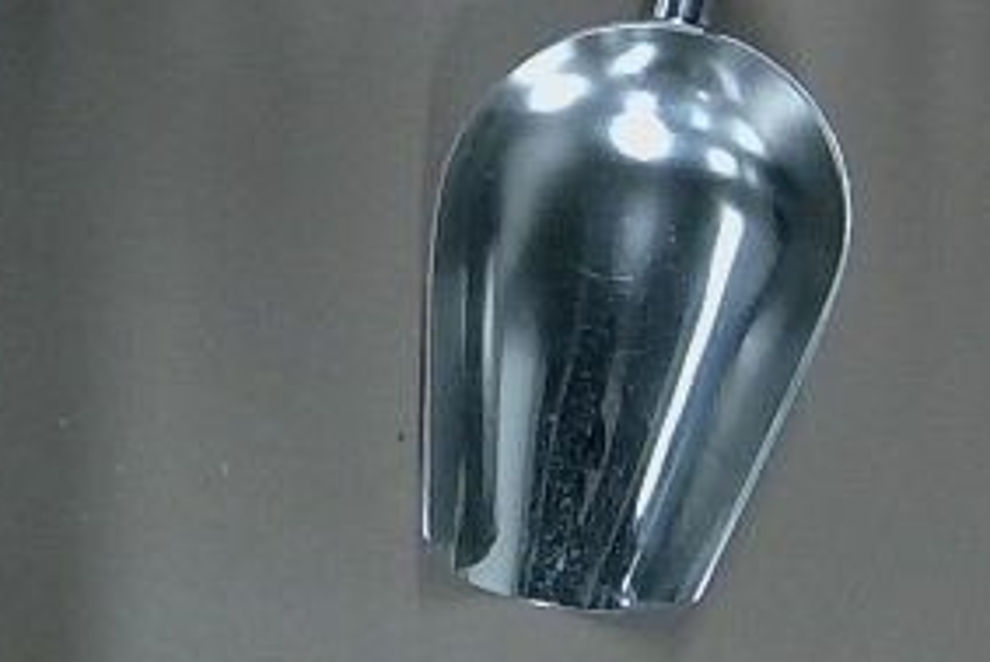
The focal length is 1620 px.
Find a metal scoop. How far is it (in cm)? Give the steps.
Location: (645, 197)
Edges: (515, 71), (844, 180)
Size in the image = sqrt((844 - 515)^2 + (180 - 71)^2) = 347 px
True size: about 8.2 cm
Distance from the camera = focal length * true size / size in the image = 1620 * 8.2 / 347 = 38.3 cm
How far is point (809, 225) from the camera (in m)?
0.39
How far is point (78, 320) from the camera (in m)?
0.42
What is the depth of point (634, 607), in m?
0.40
